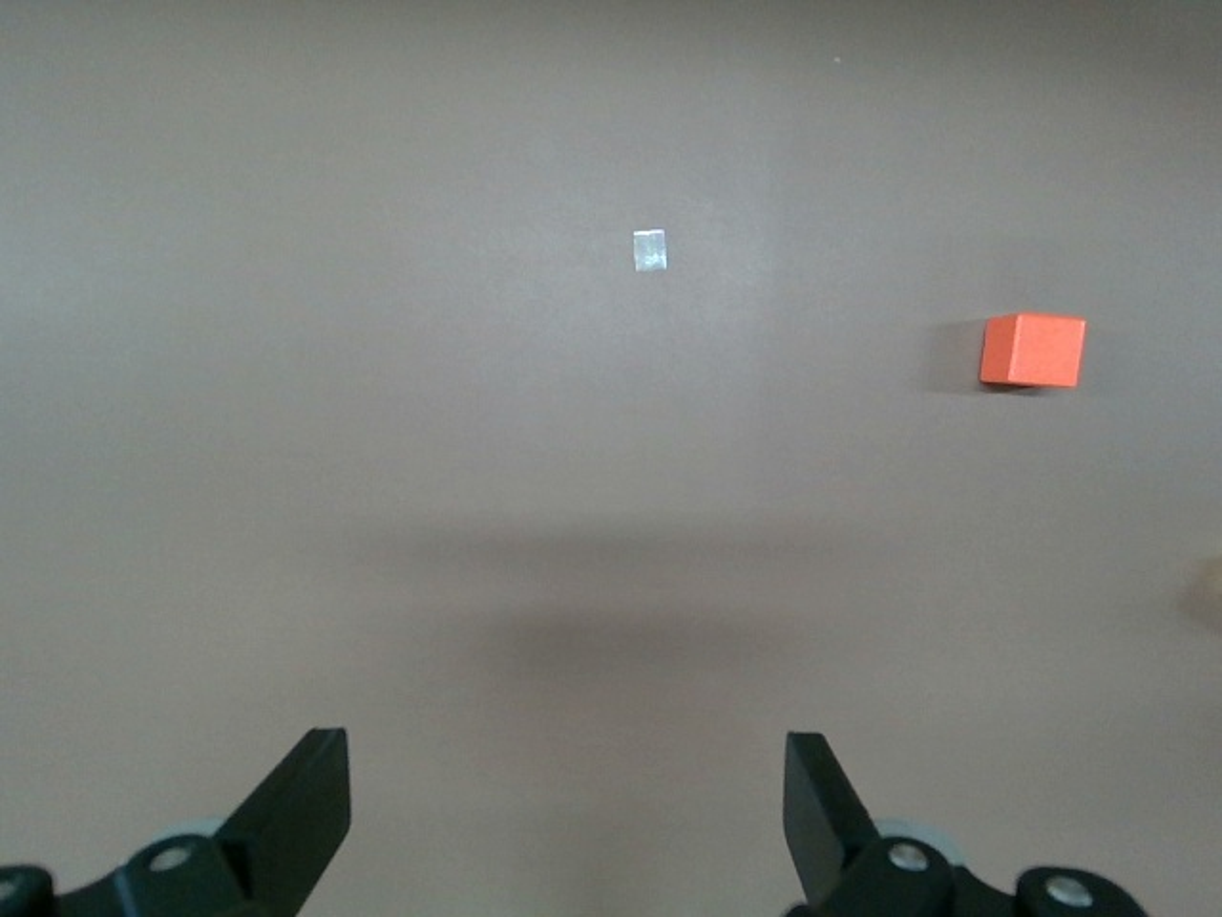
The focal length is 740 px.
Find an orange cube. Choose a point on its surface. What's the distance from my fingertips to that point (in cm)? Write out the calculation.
Where the fingertips would meet: at (570, 746), depth ≈ 16.4 cm
Orange cube: at (1033, 348), depth ≈ 52.4 cm
Forward = object depth − fingertip depth = 52.4 − 16.4 = 36.0 cm
Right of the fingertips ≈ 30.8 cm
Down from the fingertips ≈ -14.7 cm
Total distance = √(forward² + right² + down²) = √(36.0² + 30.8² + (-14.7)²) = 49.6 cm
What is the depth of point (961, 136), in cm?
55.0
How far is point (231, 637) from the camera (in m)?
0.613
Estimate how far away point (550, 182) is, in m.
0.561
